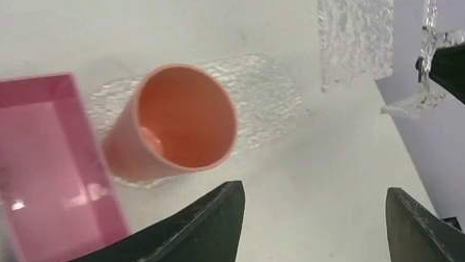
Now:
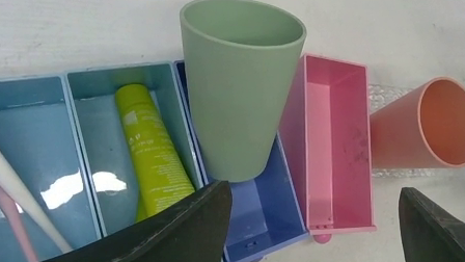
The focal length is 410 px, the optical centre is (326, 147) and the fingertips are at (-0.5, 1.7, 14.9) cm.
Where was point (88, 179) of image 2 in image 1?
out of view
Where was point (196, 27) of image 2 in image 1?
out of view
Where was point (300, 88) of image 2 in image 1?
out of view
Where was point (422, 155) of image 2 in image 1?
[156, 166]
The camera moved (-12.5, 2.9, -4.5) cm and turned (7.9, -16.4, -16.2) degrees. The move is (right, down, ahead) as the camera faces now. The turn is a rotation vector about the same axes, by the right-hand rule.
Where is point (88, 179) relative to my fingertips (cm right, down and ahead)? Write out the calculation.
Same point in image 1: out of view, so can't triangulate
Estimated depth ≈ 27.0 cm
Right of the camera ≈ -15.9 cm
Down from the camera ≈ 2.2 cm
Offset = (right, down, depth) - fingertips = (-15.9, 2.2, 27.0) - (-0.5, 1.7, 14.9) = (-15.4, 0.5, 12.1) cm
Between the fingers? no
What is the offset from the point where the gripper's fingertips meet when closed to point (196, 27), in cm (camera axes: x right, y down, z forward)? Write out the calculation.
Same point in image 1: out of view, so can't triangulate
Estimated depth ≈ 29.5 cm
Right of the camera = (x - centre x) × depth / focal length = (196 - 326) × 29.5 / 410 = -9.4 cm
Down from the camera = (y - centre y) × depth / focal length = (27 - 147) × 29.5 / 410 = -8.6 cm
Offset = (right, down, depth) - fingertips = (-9.4, -8.6, 29.5) - (-0.5, 1.7, 14.9) = (-8.9, -10.3, 14.6) cm
Between the fingers? no
